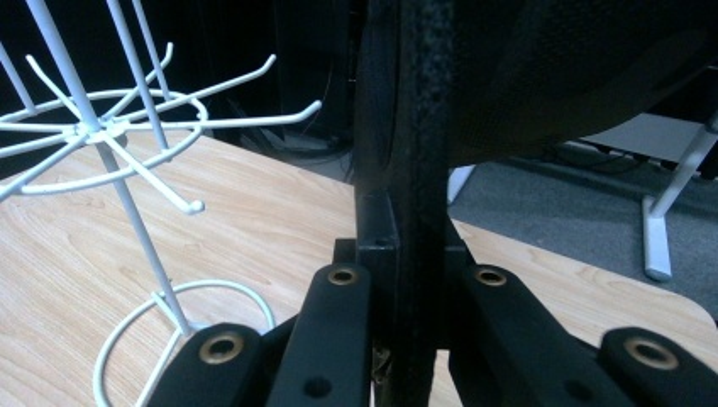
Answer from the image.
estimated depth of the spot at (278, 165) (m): 0.5
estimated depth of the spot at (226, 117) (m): 1.5
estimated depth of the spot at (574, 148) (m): 1.9
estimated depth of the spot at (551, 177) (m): 1.7
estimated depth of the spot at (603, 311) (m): 0.4
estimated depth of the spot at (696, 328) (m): 0.3
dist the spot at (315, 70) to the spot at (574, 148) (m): 1.4
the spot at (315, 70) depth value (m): 1.5
